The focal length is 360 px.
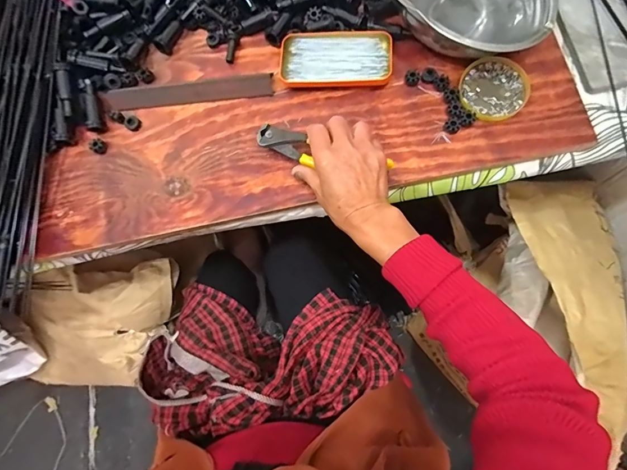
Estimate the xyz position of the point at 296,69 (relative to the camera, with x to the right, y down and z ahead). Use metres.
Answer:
(-0.020, -0.222, 0.488)

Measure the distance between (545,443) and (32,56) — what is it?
711 mm

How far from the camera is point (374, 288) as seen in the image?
3.716ft

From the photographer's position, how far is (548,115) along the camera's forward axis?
0.426m

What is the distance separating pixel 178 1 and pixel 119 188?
27.7 cm

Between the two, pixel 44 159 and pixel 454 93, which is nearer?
pixel 454 93

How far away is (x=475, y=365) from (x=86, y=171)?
0.520 metres

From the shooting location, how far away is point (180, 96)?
51.0 centimetres

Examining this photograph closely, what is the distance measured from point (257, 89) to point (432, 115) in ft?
0.771

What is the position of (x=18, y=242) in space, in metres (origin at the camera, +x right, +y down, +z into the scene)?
(-0.371, 0.010, 0.496)

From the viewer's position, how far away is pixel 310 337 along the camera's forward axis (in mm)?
508

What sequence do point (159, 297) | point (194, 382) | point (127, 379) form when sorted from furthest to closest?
point (127, 379) > point (159, 297) > point (194, 382)

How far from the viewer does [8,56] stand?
0.525 meters

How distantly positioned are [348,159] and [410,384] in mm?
885

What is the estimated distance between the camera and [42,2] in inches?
21.26

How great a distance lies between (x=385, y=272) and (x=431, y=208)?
3.059 feet

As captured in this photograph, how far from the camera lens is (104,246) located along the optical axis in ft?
1.580

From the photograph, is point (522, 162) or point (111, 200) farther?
point (111, 200)

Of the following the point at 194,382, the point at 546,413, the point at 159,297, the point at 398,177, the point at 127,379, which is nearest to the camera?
the point at 546,413

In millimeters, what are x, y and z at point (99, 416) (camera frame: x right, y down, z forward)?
(-680, 584, 1239)

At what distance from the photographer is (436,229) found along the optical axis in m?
1.175

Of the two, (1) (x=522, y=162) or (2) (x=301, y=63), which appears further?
(2) (x=301, y=63)

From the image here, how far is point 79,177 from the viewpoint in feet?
1.668
